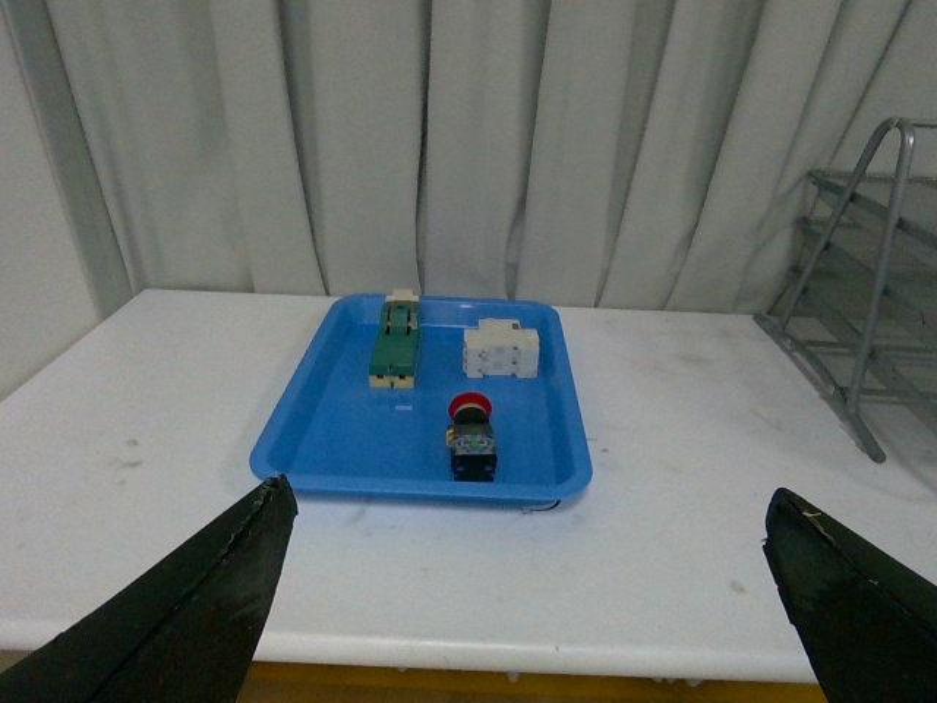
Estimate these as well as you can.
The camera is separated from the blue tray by 20.6 inches.
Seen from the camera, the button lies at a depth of 18.6 inches.
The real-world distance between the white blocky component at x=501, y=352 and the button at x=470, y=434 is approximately 5.7 inches.
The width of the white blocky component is 3.0 inches.
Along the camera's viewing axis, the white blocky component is 23.4 inches out.
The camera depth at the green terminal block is 23.9 inches.
